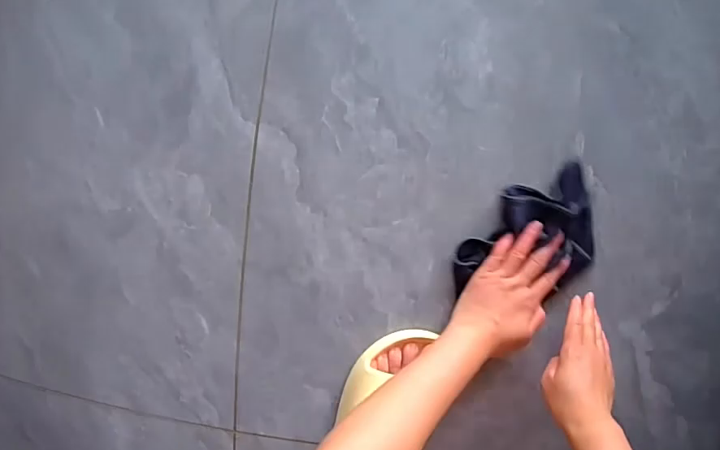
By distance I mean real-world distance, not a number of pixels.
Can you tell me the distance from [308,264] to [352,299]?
2.39 inches

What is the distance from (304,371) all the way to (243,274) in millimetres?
132

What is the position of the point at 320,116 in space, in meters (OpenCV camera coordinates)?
(-0.041, -0.113, 0.512)

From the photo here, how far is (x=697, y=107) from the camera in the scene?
501mm

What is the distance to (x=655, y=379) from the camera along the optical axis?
1.845 feet

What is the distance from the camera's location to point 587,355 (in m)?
0.439

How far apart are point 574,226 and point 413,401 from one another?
278 mm

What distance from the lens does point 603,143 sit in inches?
20.20

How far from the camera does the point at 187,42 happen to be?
0.503 m

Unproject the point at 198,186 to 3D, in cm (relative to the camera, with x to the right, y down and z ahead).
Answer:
(-17.5, -4.4, 52.5)

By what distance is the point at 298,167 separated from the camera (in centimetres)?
52.1

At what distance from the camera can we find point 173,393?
0.563 metres

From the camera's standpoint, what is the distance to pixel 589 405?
40.4 cm

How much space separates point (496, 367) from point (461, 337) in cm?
13.8

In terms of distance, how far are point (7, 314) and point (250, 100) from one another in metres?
0.440

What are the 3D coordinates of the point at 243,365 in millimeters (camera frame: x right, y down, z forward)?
(-137, 163, 558)

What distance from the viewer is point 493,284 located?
1.663 feet
